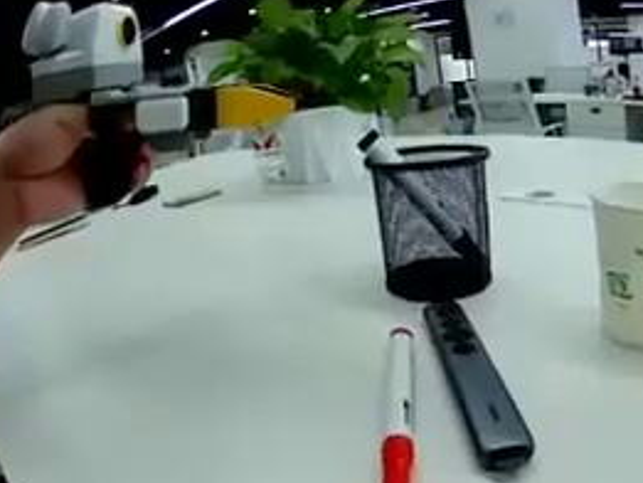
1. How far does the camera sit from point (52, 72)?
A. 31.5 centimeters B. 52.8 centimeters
A
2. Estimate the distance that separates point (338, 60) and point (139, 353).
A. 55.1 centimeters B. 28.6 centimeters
A
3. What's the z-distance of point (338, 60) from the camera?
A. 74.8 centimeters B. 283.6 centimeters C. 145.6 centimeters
A
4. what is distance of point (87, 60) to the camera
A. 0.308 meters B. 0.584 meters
A
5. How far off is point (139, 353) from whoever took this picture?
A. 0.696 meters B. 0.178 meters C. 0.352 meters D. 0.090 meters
C
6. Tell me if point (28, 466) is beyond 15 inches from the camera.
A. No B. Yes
A
